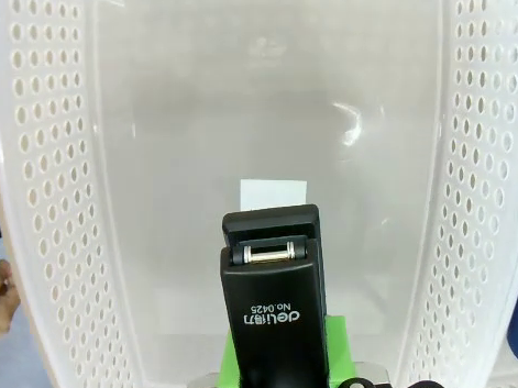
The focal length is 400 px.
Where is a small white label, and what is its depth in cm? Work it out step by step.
Location: (273, 192)
Edge pixels: (240, 195), (306, 195)
Apparent span = 306 − 240 = 66 px
True span ≈ 3.5 cm
Depth = focal length × true span / apparent span = 400 × 3.5 / 66 = 21.2 cm
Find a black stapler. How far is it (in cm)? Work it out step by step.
Location: (275, 339)
Edge pixels: (236, 349), (327, 342)
Apparent span = √((327 − 236)² + (349 − 342)²) = 91 px
True span ≈ 2.7 cm
Depth = focal length × true span / apparent span = 400 × 2.7 / 91 = 11.9 cm
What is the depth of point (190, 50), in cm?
18.4
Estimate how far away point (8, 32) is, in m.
0.121
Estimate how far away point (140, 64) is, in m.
0.186
